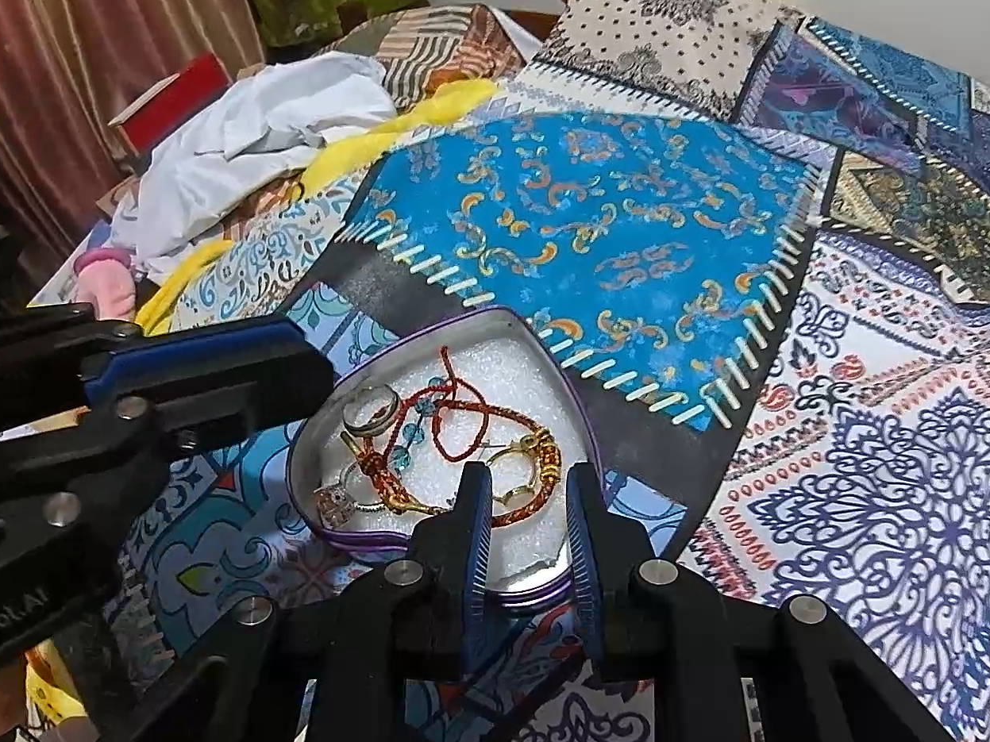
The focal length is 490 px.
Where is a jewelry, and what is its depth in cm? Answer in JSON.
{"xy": [362, 427], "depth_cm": 16.0}
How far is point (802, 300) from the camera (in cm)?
19.6
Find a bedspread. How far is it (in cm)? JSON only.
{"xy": [869, 265], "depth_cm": 20.0}
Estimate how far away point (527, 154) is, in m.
0.250
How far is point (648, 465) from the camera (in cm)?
17.2
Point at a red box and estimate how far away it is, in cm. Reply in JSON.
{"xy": [190, 90], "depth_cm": 77.3}
